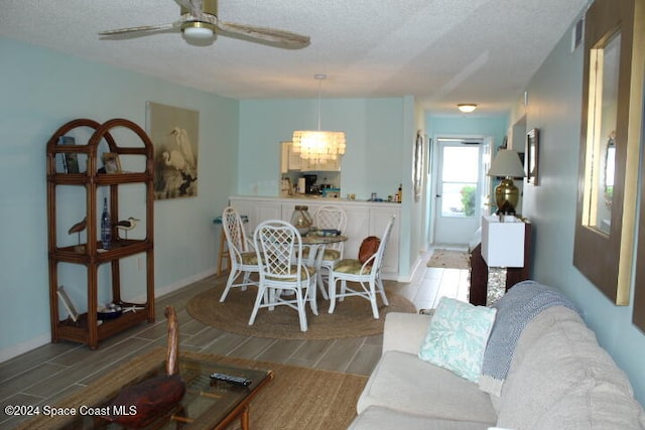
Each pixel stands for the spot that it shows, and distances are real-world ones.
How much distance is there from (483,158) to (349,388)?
6.98m

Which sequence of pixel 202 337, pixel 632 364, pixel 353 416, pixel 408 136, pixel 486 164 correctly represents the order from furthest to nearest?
pixel 486 164
pixel 408 136
pixel 202 337
pixel 353 416
pixel 632 364

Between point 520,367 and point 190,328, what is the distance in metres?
3.19

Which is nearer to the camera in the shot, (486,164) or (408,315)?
(408,315)

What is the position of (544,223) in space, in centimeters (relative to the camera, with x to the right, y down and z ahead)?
(154, 6, 358)

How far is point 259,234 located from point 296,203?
2.38 metres

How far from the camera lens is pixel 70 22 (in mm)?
3277

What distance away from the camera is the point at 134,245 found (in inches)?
171

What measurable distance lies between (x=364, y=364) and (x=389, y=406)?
5.31ft

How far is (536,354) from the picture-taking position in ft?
6.31

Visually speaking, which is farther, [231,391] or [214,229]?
[214,229]

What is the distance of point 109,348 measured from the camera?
3986 millimetres

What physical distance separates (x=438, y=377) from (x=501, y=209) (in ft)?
7.70

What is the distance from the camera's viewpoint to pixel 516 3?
2.71 meters

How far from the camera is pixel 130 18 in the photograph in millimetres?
3172

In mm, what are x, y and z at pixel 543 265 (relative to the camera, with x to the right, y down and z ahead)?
(1521, 347, 3559)

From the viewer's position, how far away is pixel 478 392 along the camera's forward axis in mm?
2381

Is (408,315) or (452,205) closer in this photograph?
(408,315)

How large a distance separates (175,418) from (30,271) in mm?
2415

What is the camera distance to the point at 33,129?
3916 millimetres

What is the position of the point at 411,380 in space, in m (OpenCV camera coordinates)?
(0.42, 0.78, 2.44)

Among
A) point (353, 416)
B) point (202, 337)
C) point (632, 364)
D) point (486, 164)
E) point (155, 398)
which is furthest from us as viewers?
point (486, 164)

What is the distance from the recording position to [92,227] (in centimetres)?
384
